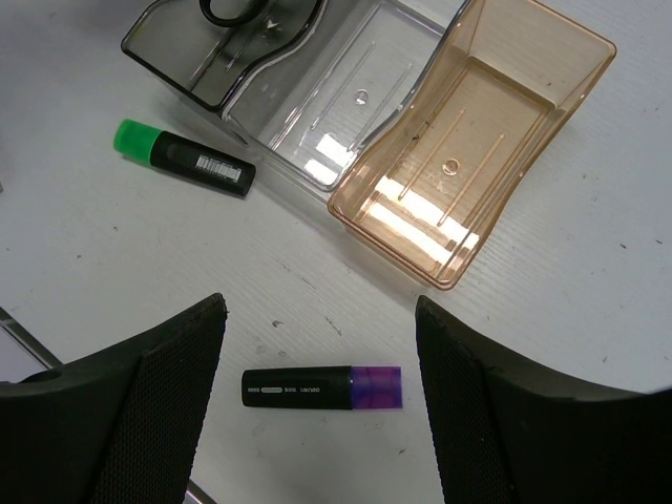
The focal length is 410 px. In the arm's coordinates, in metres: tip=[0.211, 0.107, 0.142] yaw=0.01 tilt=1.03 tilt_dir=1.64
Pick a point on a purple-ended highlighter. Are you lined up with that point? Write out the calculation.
Purple-ended highlighter: pixel (341, 387)
Where the gripper would land, going straight down: (348, 309)
Gap right in the image: about -0.003 m
Gap up in the image: about -0.050 m
Image right, in the arm's axes = (cos(yaw), sin(yaw)) = (cos(0.01), sin(0.01)) = (1.000, 0.010)
Image up, in the arm's axes = (-sin(yaw), cos(yaw)) = (-0.010, 1.000)
Move = gap right * image right + gap up * image up = -0.003 * (1.000, 0.010) + (-0.050) * (-0.010, 1.000) = (-0.003, -0.050) m
Goal = tip + move = (0.211, 0.107) + (-0.003, -0.050) = (0.208, 0.057) m
Length of the move = sqrt((-0.003)^2 + (-0.050)^2) = 0.050 m
Lined up (within 0.02 m)? 0.050 >= 0.02, so no
